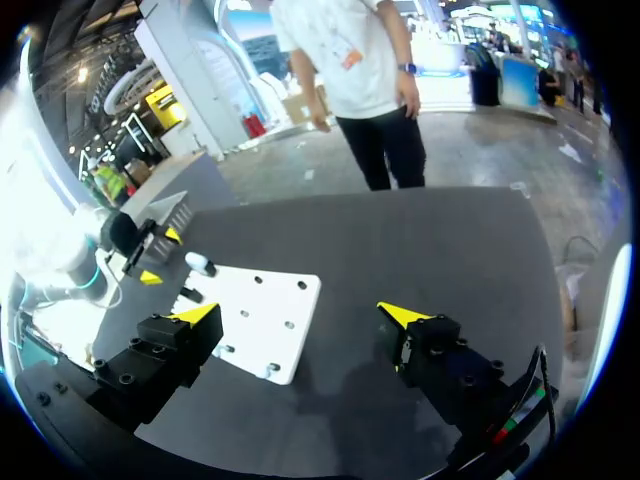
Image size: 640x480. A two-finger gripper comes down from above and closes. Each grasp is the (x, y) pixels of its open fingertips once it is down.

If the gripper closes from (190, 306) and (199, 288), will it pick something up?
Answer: Yes

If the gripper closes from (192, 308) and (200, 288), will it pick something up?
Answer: Yes

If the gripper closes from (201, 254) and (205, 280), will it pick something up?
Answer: Yes

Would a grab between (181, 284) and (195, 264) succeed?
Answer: No

